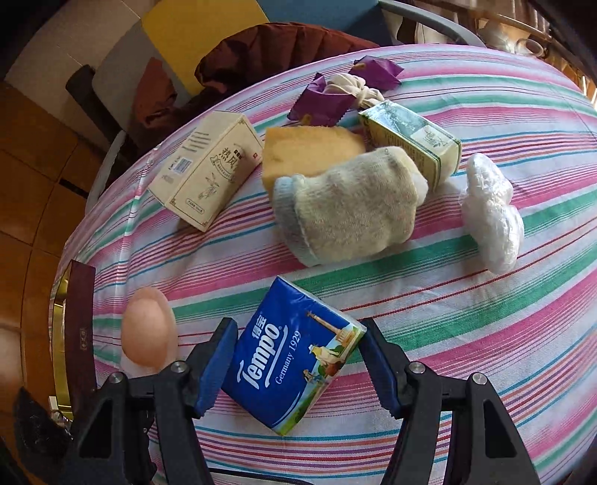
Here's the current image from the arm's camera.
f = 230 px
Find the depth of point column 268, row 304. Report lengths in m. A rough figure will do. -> ~0.11 m
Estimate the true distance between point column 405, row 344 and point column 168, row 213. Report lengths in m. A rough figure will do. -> ~0.25 m
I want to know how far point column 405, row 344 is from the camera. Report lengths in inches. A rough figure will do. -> ~4 in
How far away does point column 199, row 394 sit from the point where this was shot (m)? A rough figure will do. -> ~0.06 m
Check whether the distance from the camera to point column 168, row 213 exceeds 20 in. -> No
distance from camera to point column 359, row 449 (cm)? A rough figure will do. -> ~10 cm
